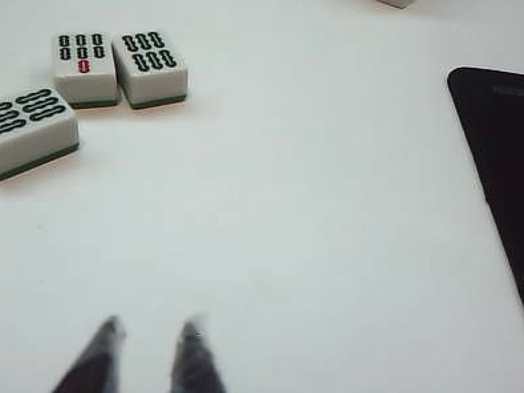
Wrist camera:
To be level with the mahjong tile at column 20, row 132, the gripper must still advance 167 mm.
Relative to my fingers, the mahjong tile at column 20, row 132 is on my left.
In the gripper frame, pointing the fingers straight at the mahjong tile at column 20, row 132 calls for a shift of 77 mm left and 62 mm down.
